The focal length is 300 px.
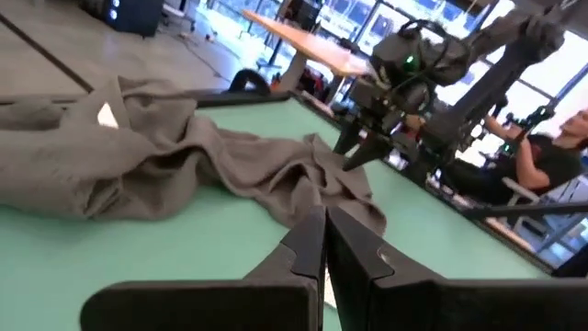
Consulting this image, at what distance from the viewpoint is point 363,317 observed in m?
0.064

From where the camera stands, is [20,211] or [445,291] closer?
[445,291]

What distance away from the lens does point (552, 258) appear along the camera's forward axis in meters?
0.622

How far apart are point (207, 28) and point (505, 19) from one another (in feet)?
11.119

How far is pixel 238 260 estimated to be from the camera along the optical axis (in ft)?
0.896

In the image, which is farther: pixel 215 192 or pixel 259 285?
pixel 215 192

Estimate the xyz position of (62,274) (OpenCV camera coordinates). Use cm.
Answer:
(-15.8, 7.1, 19.8)

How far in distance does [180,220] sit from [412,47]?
0.404 meters

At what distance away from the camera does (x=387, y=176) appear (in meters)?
0.646

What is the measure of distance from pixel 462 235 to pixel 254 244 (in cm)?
45.6

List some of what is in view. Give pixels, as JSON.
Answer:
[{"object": "towel", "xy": [230, 165]}]

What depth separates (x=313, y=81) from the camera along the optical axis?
2105 millimetres

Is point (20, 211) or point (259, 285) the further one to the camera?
point (20, 211)

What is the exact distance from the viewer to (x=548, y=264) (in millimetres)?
616

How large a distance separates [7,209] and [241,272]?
18.1 centimetres

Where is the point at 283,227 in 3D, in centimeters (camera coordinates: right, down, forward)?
(-1.5, 6.7, 34.0)

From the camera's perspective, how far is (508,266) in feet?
1.808

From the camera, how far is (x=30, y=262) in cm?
19.6
